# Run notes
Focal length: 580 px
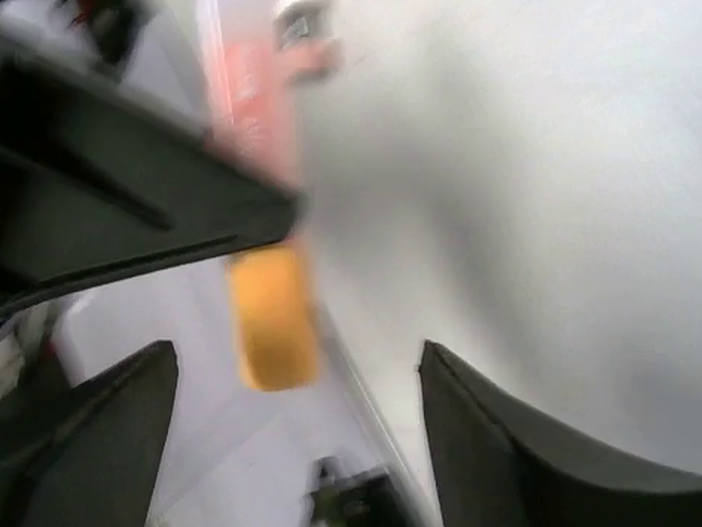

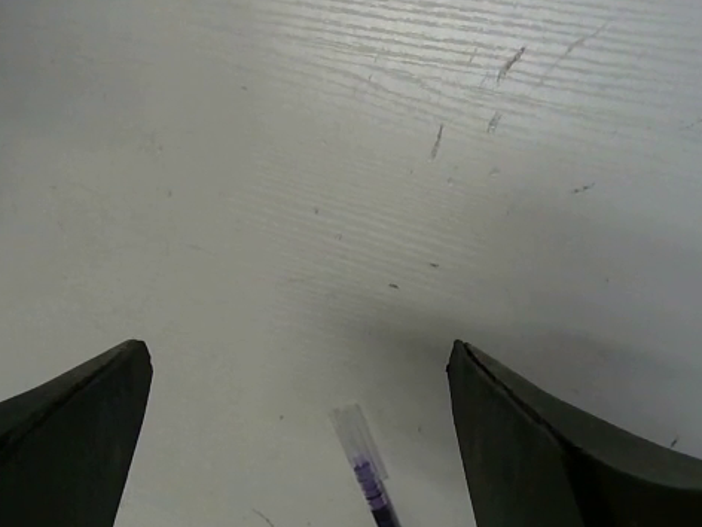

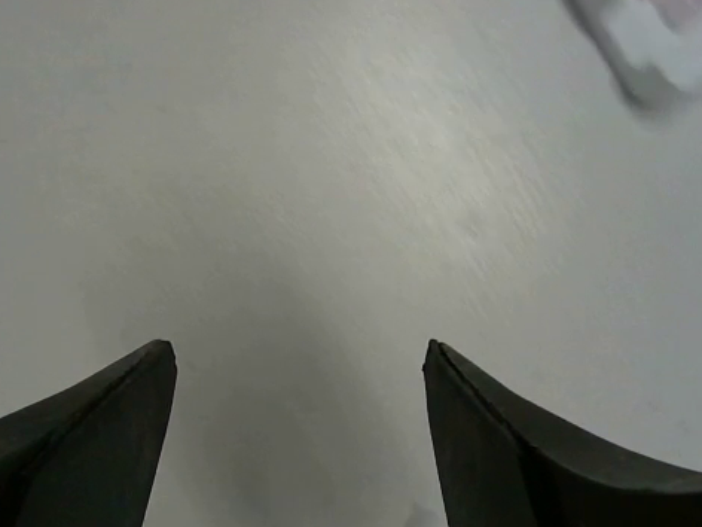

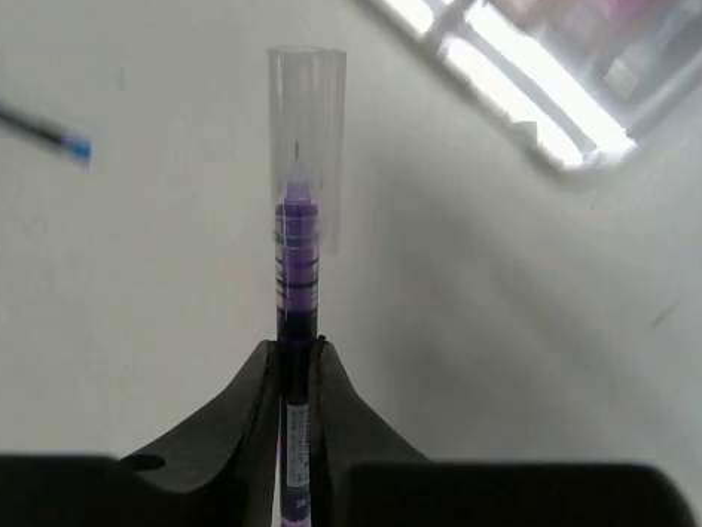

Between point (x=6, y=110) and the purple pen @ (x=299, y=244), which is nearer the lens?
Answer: the purple pen @ (x=299, y=244)
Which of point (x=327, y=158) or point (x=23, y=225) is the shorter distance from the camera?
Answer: point (x=327, y=158)
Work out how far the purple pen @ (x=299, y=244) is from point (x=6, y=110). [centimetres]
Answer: roughly 25.0 centimetres
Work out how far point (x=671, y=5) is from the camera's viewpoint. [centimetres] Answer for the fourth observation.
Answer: roughly 20.8 centimetres
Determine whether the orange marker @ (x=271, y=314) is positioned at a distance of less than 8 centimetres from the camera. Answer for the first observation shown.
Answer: no
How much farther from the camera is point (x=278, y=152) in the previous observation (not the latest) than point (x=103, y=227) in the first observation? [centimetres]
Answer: 18.4 centimetres
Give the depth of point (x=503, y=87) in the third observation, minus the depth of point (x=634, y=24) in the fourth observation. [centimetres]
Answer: 11.2 centimetres
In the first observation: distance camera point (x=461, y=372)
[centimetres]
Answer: roughly 12.1 centimetres
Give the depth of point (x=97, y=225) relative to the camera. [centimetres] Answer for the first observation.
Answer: roughly 14.4 centimetres
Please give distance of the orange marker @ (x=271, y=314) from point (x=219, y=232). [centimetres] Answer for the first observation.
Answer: roughly 2.8 centimetres
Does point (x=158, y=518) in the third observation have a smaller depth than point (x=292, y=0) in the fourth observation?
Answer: no
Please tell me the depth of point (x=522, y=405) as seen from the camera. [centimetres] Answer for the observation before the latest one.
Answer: roughly 10.2 centimetres
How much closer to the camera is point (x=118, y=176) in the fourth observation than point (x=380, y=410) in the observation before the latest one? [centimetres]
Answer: 5.2 centimetres
